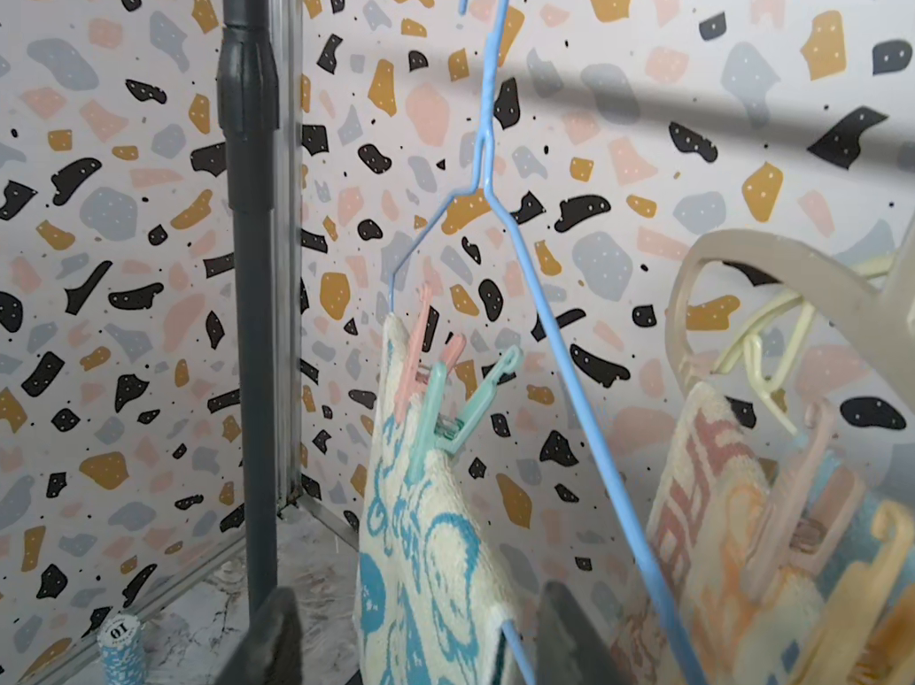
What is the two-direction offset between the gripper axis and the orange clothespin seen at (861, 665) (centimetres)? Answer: 12.7 cm to the right, 8.3 cm down
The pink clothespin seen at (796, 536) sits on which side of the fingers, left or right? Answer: right
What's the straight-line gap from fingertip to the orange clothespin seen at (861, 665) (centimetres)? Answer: 15.8 cm
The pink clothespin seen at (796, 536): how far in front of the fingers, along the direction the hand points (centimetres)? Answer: 9.0 cm
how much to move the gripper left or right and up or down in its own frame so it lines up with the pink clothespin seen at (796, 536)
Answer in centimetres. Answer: 13.3 cm to the right, 8.5 cm down
